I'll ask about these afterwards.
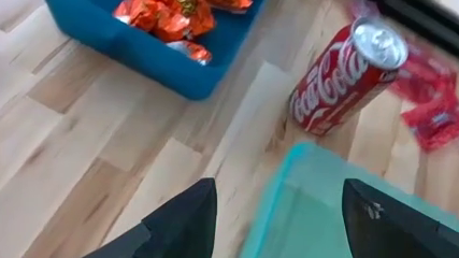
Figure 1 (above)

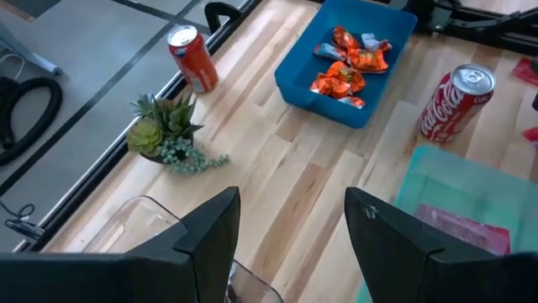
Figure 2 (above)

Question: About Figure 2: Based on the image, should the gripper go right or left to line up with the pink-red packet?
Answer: right

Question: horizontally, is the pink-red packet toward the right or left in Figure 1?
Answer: right

